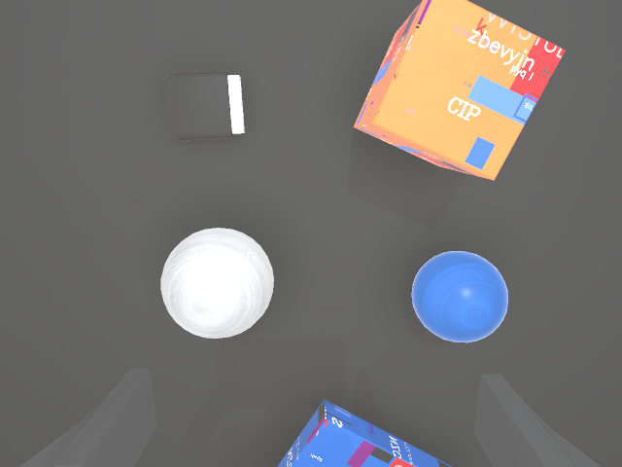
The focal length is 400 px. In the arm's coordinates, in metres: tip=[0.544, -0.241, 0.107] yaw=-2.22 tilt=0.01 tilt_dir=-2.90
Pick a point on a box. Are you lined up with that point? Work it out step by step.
Box: pixel (458, 87)
Where the gripper would land: (313, 227)
Error right in the image ~ 0.062 m
Error up in the image ~ 0.081 m
Image right, in the arm's axes = (cos(yaw), sin(yaw)) = (cos(-2.22), sin(-2.22)) = (-0.605, -0.797)
Image up, in the arm's axes = (-sin(yaw), cos(yaw)) = (0.797, -0.605)
Move = error right * image right + error up * image up = 0.062 * (-0.605, -0.797) + 0.081 * (0.797, -0.605) = (0.027, -0.098) m
New position = tip + move = (0.544, -0.241) + (0.027, -0.098) = (0.571, -0.339) m
Length of the move = sqrt(0.027**2 + (-0.098)**2) = 0.102 m
Lined up (within 0.02 m)? 0.102 >= 0.02, so no
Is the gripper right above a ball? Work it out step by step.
Ball: pixel (217, 283)
Where the gripper would land: (313, 227)
Error right in the image ~ -0.051 m
Error up in the image ~ -0.016 m
Image right, in the arm's axes = (cos(yaw), sin(yaw)) = (cos(-2.22), sin(-2.22)) = (-0.605, -0.797)
Image up, in the arm's axes = (-sin(yaw), cos(yaw)) = (0.797, -0.605)
Move = error right * image right + error up * image up = -0.051 * (-0.605, -0.797) + (-0.016) * (0.797, -0.605) = (0.018, 0.050) m
New position = tip + move = (0.544, -0.241) + (0.018, 0.050) = (0.562, -0.191) m
Length of the move = sqrt(0.018**2 + 0.050**2) = 0.053 m
Lined up (within 0.02 m)? 0.053 >= 0.02, so no
